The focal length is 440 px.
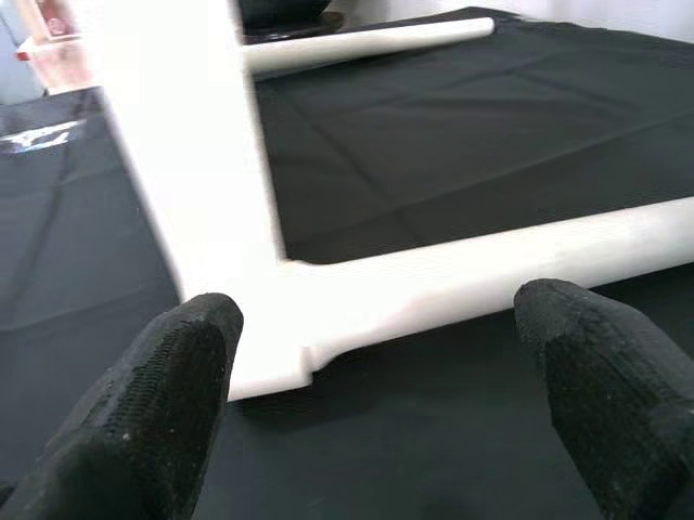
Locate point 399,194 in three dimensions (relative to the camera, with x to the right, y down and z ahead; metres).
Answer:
(0.035, -0.048, 0.306)

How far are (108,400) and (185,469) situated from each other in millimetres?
17

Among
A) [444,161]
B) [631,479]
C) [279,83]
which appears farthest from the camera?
[279,83]

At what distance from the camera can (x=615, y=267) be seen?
0.20 m

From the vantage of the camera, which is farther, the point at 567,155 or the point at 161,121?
the point at 567,155

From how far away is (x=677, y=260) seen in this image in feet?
0.67

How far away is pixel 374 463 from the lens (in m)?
0.17

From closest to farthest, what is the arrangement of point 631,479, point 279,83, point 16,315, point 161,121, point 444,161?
1. point 631,479
2. point 161,121
3. point 16,315
4. point 444,161
5. point 279,83

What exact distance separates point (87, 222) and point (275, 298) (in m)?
0.22

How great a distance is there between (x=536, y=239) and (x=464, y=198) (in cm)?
11.0

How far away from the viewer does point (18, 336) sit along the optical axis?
0.23 m

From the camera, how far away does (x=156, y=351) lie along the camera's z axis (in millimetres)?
70

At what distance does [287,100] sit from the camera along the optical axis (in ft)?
1.55

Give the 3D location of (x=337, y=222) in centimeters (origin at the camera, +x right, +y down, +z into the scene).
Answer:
(-0.8, -2.6, 28.4)

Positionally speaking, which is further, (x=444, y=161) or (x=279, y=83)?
(x=279, y=83)

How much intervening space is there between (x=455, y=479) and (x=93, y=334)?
0.19m

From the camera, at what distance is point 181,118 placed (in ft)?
0.46

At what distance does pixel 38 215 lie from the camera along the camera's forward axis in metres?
0.33

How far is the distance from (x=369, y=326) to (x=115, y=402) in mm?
125

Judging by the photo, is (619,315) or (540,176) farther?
(540,176)

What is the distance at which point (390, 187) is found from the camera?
313 millimetres

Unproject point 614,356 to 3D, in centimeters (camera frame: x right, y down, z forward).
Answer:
(4.1, 1.4, 6.8)

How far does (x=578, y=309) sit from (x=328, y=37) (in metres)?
0.51
